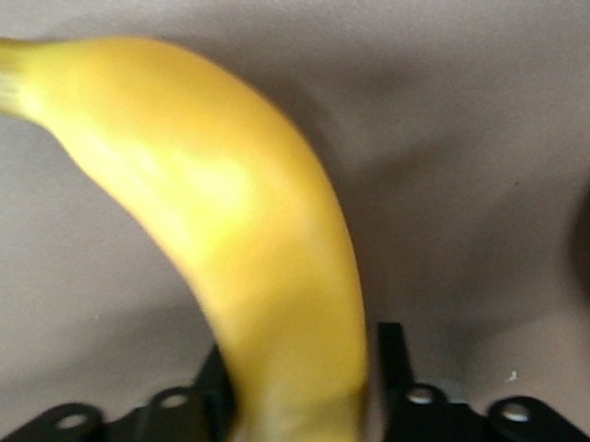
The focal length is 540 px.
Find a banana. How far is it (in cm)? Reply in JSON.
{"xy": [221, 179], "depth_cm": 11.3}
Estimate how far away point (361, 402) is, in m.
0.135
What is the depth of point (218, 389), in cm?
12.6
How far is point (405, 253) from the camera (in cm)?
15.8
